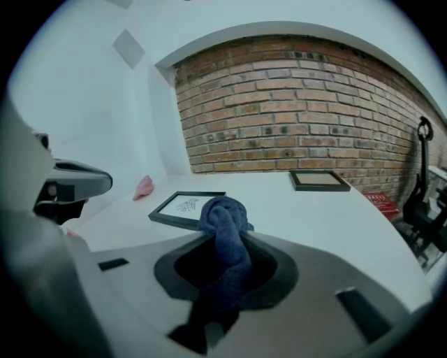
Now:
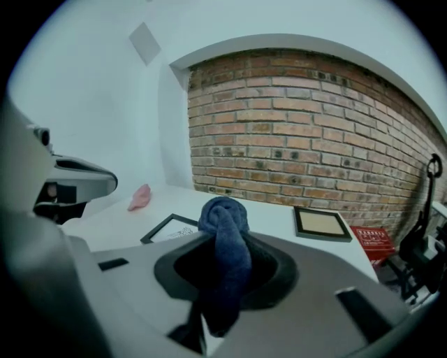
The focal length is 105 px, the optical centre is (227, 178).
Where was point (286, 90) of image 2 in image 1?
[267, 72]
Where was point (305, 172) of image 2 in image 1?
[296, 144]
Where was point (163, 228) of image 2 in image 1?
[170, 202]
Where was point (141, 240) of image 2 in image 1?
[149, 215]
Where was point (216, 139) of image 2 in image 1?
[208, 127]
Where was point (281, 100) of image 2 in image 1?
[264, 81]
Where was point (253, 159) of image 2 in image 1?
[245, 139]
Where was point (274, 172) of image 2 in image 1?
[268, 148]
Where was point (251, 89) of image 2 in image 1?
[234, 76]
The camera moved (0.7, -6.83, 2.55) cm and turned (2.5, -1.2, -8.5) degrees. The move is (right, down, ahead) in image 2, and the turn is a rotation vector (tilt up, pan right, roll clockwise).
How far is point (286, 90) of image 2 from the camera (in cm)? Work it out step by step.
Match in image 1: (267, 72)
Lens distortion: too large to triangulate
Depth ≈ 36.3 cm
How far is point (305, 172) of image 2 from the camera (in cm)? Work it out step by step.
Match in image 1: (296, 144)
Lens distortion: too large to triangulate
Depth ≈ 44.4 cm
